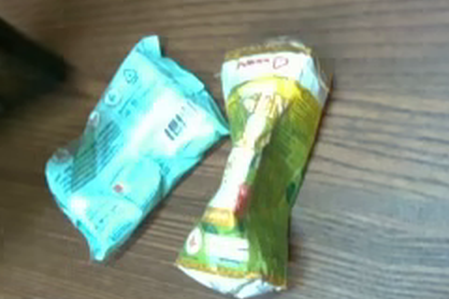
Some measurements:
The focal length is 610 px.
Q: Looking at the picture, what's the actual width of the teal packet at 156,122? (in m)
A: 0.071 metres.
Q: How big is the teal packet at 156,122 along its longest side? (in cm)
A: 11.5 centimetres.
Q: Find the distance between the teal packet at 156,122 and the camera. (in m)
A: 0.369 metres.
